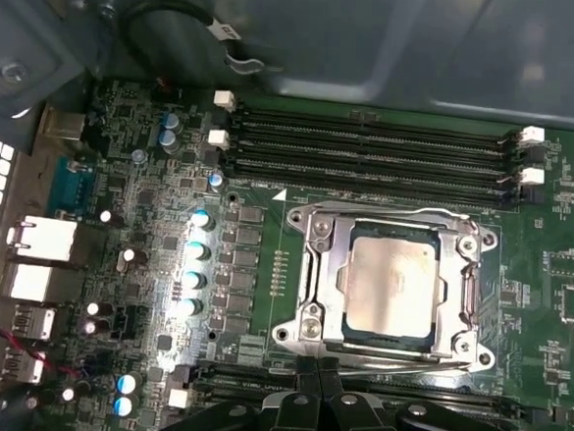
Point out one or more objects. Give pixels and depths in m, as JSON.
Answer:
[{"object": "cpu cover", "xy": [391, 280], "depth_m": 0.176}]

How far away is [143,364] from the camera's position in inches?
6.92

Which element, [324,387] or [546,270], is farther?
[546,270]

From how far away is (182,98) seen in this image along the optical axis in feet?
0.67

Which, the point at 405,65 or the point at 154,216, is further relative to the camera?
the point at 154,216

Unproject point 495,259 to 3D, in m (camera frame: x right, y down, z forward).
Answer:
(0.101, 0.021, 0.186)

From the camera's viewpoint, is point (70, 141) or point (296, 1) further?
point (70, 141)

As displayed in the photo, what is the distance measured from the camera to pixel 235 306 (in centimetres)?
17.5

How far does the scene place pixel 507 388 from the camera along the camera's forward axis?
0.570ft

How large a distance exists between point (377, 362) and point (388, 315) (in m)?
0.02

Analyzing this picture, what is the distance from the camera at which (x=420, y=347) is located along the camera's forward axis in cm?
17.3

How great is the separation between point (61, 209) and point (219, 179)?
2.98 inches

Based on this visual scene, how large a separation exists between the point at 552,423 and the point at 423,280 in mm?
87

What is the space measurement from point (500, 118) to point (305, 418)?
17.5 centimetres

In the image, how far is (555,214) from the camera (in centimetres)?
19.0

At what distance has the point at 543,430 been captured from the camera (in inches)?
6.11

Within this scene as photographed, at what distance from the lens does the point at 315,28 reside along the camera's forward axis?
6.23 inches

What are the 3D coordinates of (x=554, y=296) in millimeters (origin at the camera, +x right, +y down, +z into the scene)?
(128, 39, 182)
